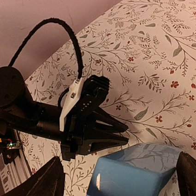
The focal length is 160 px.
So how far away from us is the blue metronome @ (129, 177) in this picture (cm)?
7.4 centimetres
how much to nudge the hand left or right for the blue metronome @ (129, 177)
I need it in cm.
right by 0.5 centimetres
